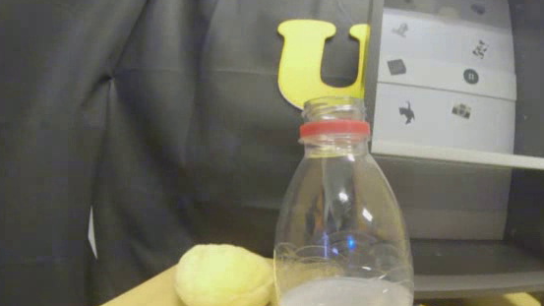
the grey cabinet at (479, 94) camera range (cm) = 61.9
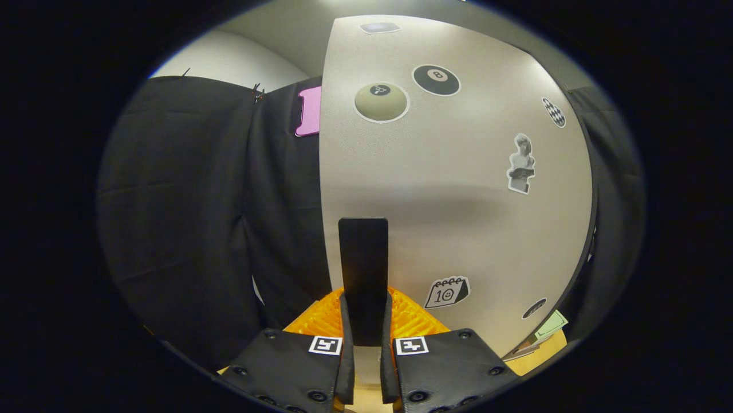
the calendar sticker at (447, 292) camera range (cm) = 14.7
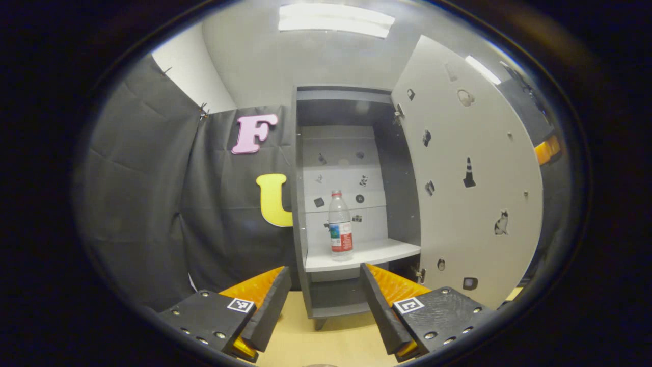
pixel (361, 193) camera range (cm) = 73.8
